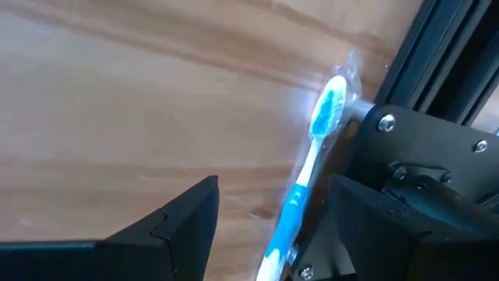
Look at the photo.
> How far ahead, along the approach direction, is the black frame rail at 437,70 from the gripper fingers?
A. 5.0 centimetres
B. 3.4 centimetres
A
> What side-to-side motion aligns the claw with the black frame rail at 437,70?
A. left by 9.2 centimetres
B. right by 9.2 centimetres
B
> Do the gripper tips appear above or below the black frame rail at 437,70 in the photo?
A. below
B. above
A
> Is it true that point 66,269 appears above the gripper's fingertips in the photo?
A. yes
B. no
B
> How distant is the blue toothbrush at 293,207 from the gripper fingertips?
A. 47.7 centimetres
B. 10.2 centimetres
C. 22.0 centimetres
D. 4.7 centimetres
D
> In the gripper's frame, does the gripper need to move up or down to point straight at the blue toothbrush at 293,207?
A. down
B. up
A
